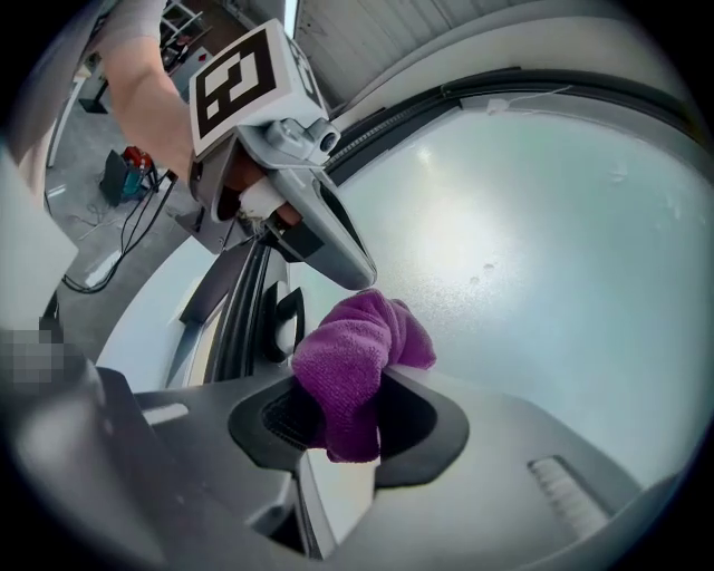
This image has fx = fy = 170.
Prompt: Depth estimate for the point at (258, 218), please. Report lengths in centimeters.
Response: 9.1 cm

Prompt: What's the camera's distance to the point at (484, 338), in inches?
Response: 4.2 in

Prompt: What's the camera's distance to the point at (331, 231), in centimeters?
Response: 10.5 cm

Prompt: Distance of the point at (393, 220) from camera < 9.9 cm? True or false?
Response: false

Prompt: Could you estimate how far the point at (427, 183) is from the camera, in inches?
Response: 9.8 in

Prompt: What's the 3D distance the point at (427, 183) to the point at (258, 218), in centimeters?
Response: 27.1 cm

